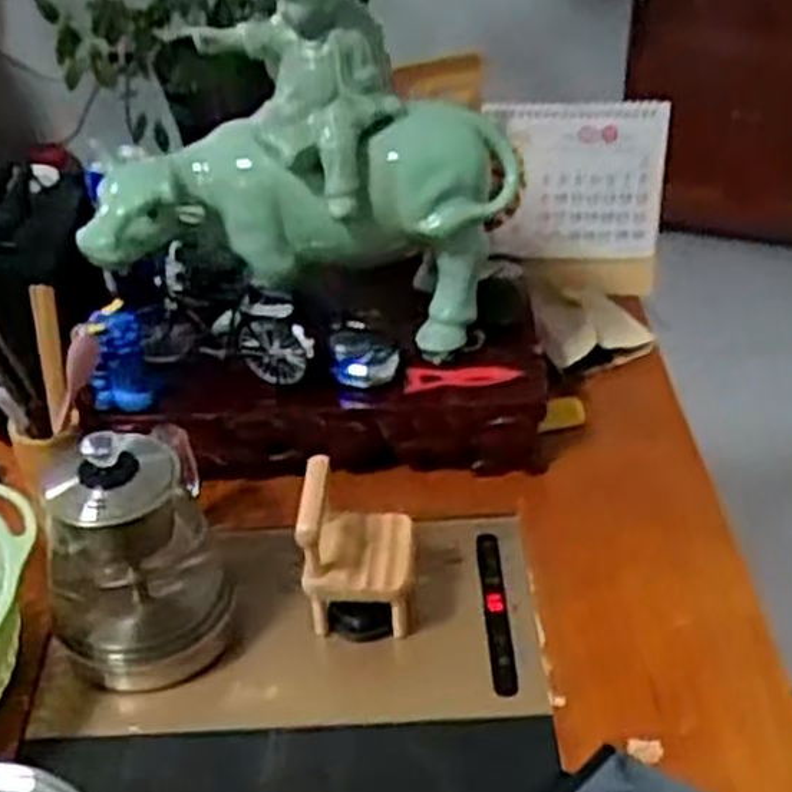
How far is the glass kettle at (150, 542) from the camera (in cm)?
76.2
